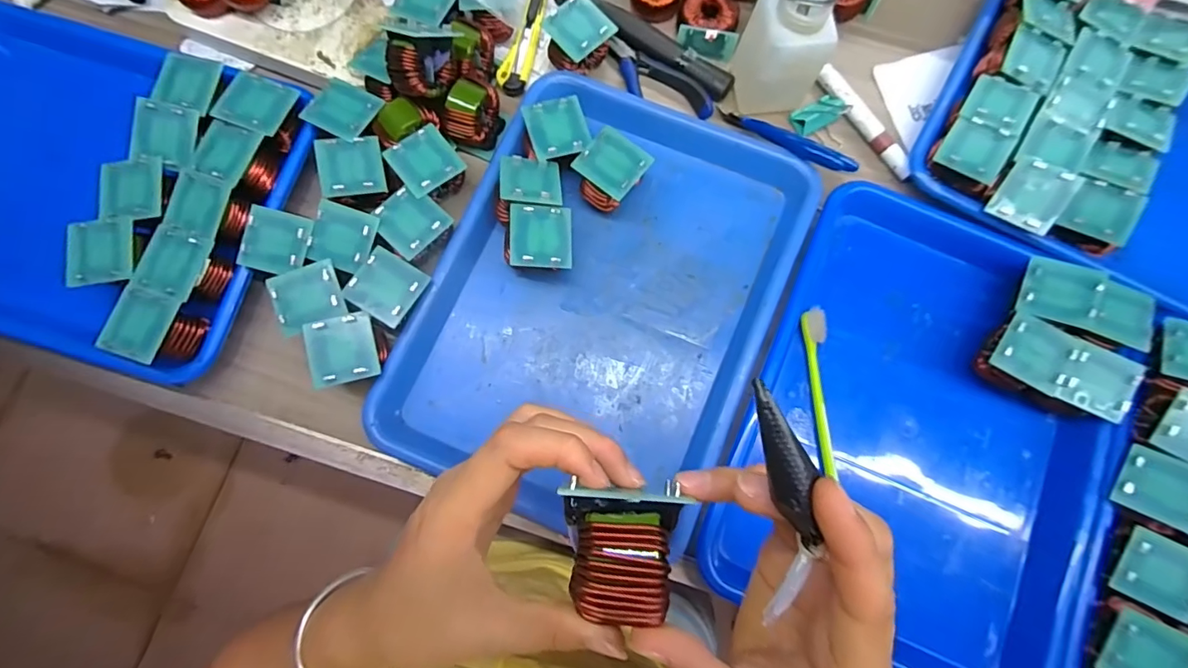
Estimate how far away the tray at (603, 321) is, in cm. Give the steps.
Edges: (587, 79), (434, 475)
True span ~ 32.6 cm
Apparent span = sqrt((587 - 434)**2 + (475 - 79)**2) = 425 px
Focal length ~ 500 px
Depth = focal length * true span / apparent span = 500 * 32.6 / 425 = 38.4 cm
